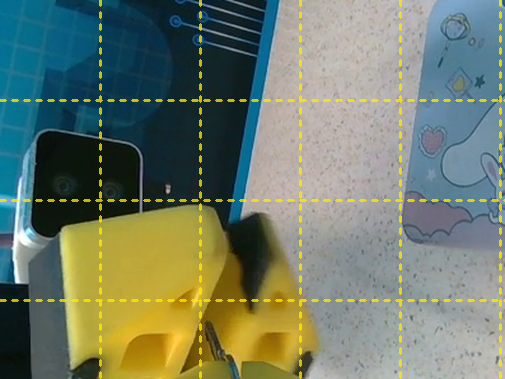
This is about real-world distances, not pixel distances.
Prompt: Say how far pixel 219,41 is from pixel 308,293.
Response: approximately 450 millimeters

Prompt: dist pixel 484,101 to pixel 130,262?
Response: approximately 179 millimeters

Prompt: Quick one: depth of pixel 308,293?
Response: approximately 480 millimeters

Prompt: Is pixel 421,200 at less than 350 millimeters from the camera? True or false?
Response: true

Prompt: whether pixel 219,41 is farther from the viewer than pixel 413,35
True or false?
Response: true

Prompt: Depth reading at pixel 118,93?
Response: approximately 717 millimeters

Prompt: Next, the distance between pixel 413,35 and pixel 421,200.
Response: approximately 211 millimeters

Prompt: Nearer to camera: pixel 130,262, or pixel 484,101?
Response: pixel 130,262

